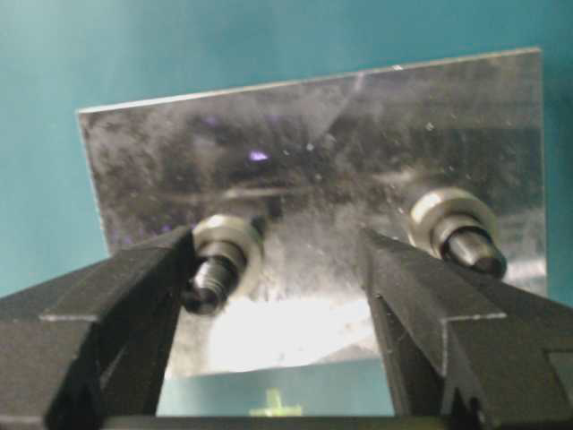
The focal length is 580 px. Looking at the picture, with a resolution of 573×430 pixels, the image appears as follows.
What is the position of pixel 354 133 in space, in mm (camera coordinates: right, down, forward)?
(23, -29, 188)

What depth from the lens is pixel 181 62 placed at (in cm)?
20.9

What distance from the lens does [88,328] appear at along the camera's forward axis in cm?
9.0

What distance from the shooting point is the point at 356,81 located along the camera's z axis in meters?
0.184

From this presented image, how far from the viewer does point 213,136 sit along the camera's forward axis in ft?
0.623

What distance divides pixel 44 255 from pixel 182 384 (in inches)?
3.02

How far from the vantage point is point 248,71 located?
0.209 meters

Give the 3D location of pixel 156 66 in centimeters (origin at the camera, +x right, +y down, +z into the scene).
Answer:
(-4.6, -5.7, 21.0)

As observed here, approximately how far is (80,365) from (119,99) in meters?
0.146

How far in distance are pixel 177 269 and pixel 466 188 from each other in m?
0.104

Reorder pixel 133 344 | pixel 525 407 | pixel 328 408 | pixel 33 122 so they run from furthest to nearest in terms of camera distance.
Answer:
1. pixel 328 408
2. pixel 33 122
3. pixel 133 344
4. pixel 525 407

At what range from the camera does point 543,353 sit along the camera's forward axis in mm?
79

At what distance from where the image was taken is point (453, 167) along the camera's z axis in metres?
0.190

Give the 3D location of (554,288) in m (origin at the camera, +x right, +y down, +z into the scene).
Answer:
(0.106, 0.025, 0.226)

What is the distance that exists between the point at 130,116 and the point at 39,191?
0.060 meters

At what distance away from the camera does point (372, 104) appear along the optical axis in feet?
0.608

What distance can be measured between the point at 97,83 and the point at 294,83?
0.252 ft

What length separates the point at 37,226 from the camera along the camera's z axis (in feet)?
0.744

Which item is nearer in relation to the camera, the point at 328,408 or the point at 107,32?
the point at 107,32

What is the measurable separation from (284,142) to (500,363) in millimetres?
124

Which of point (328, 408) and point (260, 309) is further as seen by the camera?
point (328, 408)

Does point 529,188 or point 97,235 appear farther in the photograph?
point 97,235

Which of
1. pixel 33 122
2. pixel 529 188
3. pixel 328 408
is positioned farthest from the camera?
pixel 328 408
